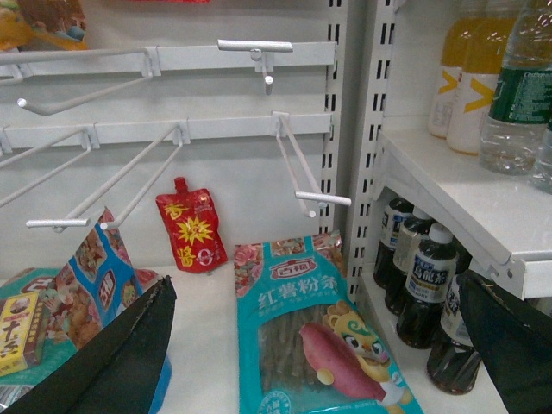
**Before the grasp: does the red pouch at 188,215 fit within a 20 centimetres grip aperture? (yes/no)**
yes

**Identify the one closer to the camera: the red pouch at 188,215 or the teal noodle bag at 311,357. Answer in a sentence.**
Between the red pouch at 188,215 and the teal noodle bag at 311,357, the one closer to the camera is the teal noodle bag.

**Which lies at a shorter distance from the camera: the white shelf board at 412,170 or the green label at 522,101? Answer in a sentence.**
Of the white shelf board at 412,170 and the green label at 522,101, the one in front from the camera's view is the green label.

